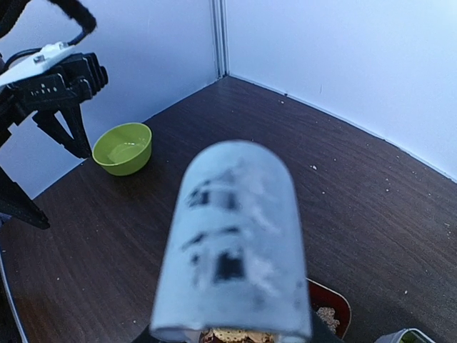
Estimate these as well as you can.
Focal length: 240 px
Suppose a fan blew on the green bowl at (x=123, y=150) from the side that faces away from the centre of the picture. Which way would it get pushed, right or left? right
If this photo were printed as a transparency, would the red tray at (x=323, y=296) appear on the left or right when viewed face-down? left
